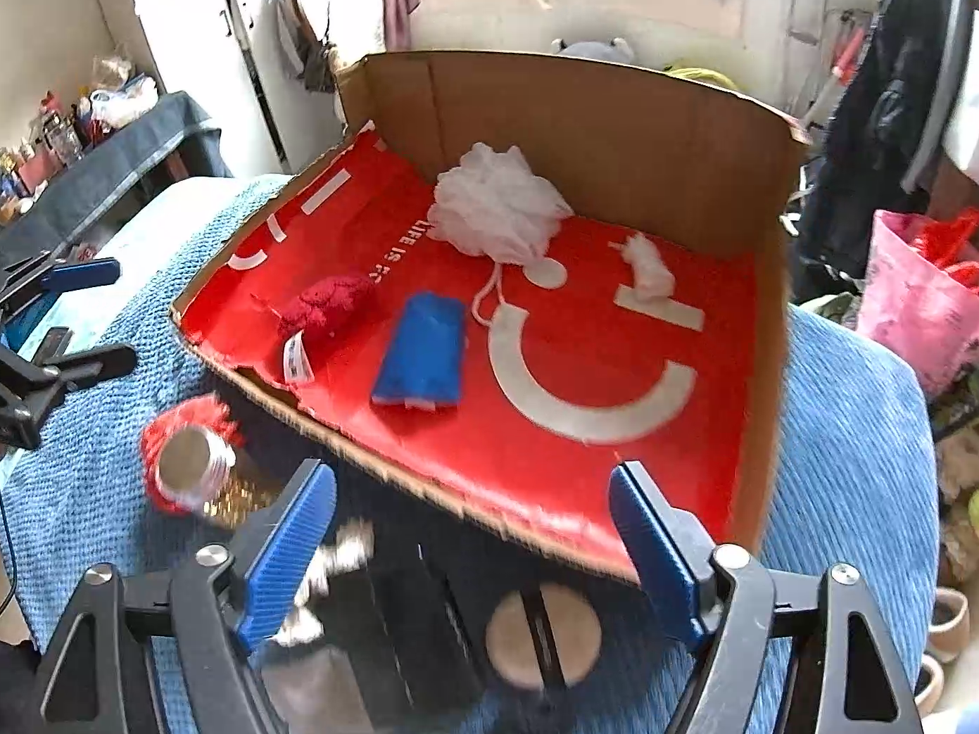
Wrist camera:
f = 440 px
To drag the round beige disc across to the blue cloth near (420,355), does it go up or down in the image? up
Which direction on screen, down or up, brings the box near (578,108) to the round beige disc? down
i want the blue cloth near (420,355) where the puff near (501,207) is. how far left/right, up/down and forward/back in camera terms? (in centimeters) 5.1cm right, 10.1cm up, 2.9cm forward
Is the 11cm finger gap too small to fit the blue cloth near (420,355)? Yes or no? no
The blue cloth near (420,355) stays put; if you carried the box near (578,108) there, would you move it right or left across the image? left
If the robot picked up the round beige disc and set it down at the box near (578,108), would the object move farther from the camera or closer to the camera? farther
